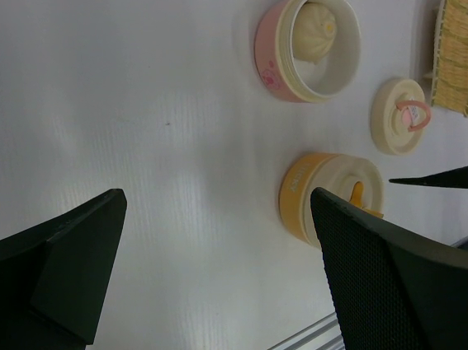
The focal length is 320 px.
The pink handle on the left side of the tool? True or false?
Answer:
false
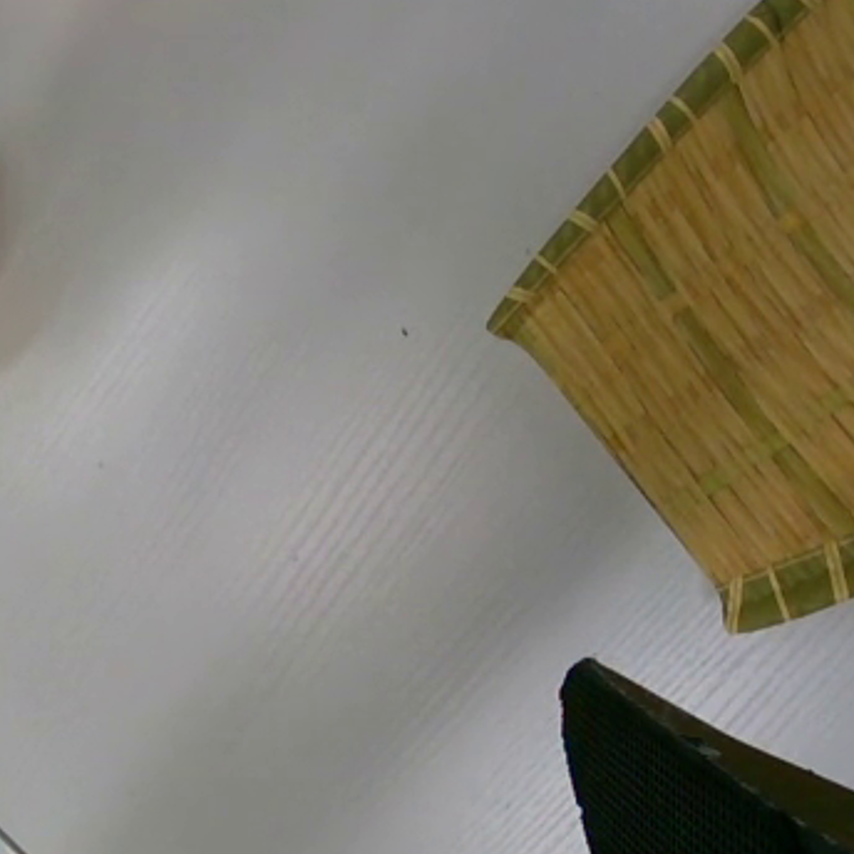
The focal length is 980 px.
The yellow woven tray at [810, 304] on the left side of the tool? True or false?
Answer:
false
